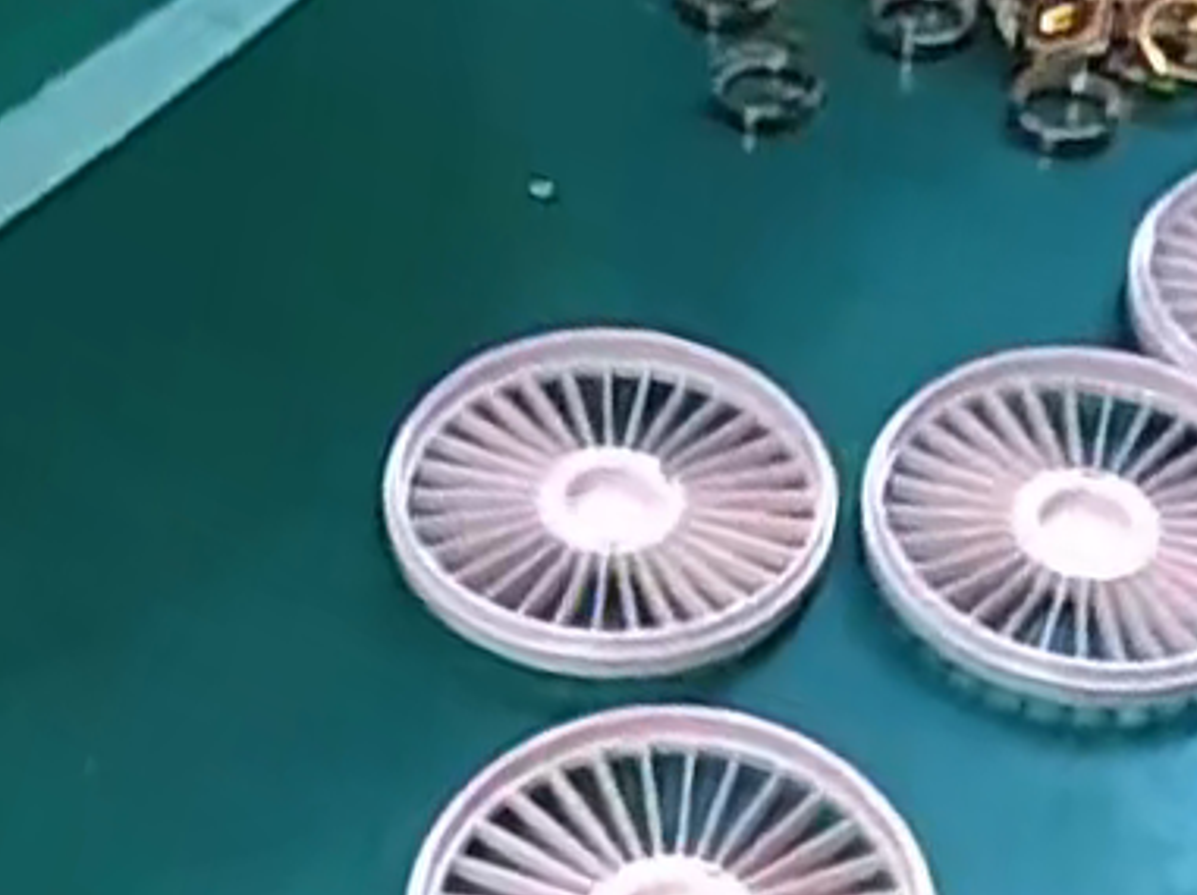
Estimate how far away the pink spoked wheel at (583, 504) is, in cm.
40.4
